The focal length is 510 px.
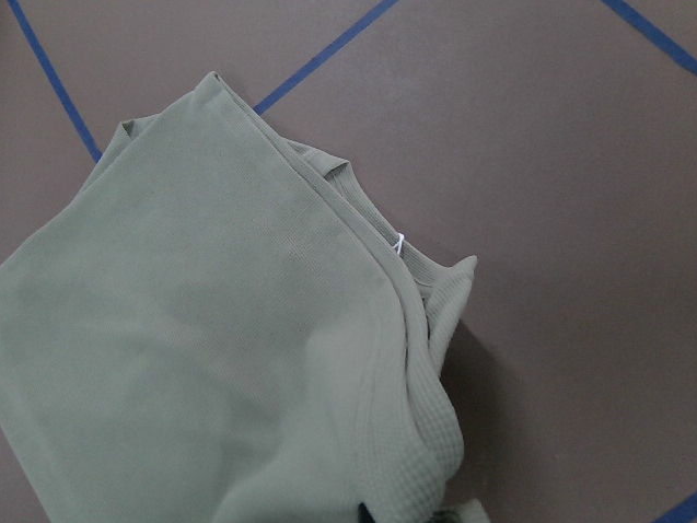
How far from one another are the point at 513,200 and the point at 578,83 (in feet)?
0.313

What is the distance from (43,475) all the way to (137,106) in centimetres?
31.9

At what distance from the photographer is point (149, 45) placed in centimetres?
47.4

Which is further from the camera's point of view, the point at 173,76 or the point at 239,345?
the point at 173,76

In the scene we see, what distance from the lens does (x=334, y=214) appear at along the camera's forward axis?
376 mm

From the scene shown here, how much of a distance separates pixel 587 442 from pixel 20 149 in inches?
21.50

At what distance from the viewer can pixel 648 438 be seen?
29.3 cm

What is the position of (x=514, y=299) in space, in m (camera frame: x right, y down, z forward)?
(0.109, 0.025, 0.331)

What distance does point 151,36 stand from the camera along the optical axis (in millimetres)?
476

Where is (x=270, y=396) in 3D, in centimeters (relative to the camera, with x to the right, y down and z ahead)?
(-5.5, 9.6, 36.2)

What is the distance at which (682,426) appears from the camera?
289mm

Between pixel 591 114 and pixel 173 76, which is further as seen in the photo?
pixel 173 76

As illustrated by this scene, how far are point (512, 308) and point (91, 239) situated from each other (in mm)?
350

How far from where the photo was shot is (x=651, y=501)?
0.285 metres

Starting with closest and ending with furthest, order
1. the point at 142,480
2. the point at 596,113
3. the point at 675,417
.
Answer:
1. the point at 675,417
2. the point at 596,113
3. the point at 142,480

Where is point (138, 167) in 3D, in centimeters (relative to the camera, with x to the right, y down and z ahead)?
(-18.3, -8.1, 44.0)

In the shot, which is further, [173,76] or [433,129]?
[173,76]

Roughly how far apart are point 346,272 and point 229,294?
0.313ft

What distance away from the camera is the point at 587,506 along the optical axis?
0.294 metres

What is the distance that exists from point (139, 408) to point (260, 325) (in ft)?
0.378

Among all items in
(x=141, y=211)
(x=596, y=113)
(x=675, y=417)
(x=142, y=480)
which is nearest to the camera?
(x=675, y=417)

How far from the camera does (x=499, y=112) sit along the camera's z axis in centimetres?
36.3

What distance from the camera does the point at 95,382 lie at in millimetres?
405
